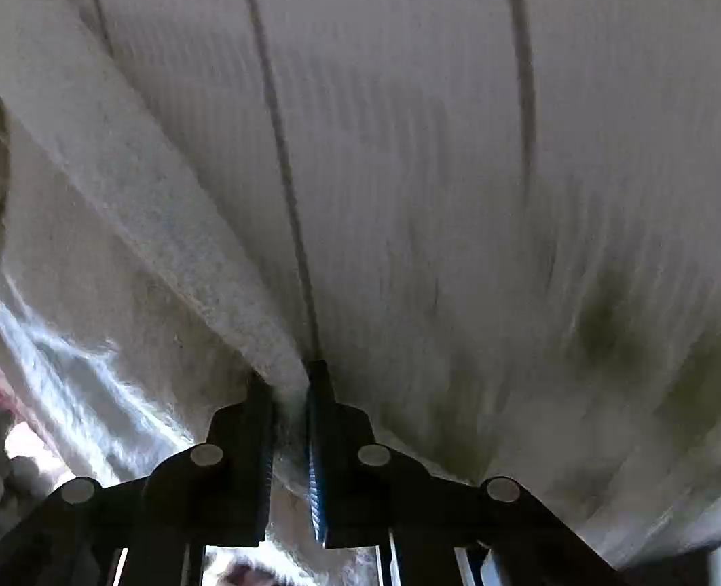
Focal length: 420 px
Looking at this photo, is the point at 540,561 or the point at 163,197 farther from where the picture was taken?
point at 163,197
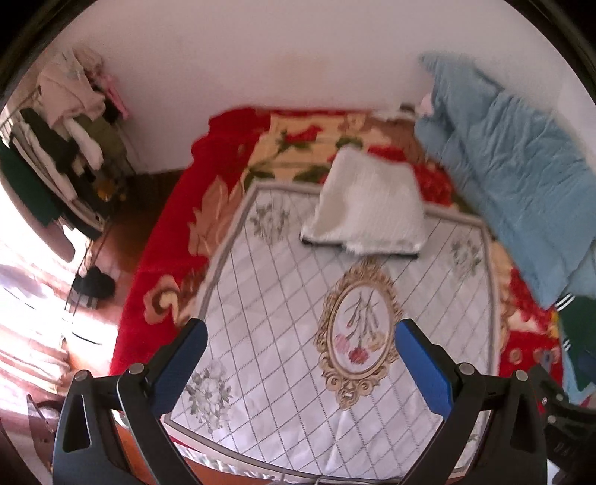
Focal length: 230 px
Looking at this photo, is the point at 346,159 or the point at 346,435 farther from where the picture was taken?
point at 346,159
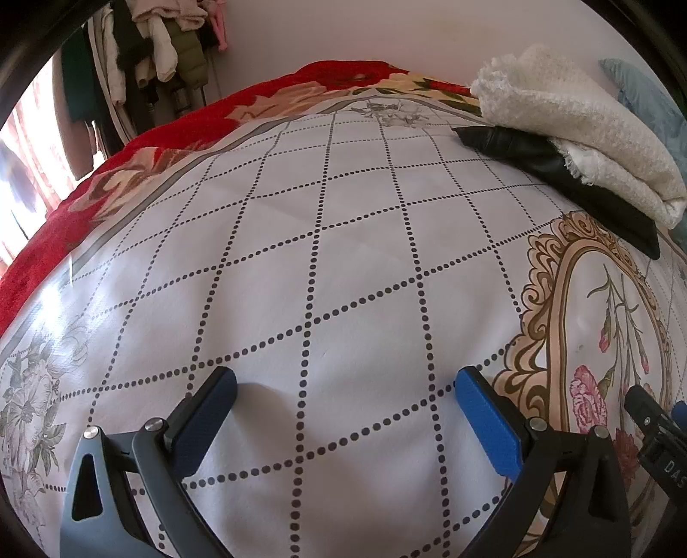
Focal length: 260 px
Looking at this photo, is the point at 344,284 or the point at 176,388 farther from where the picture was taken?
point at 344,284
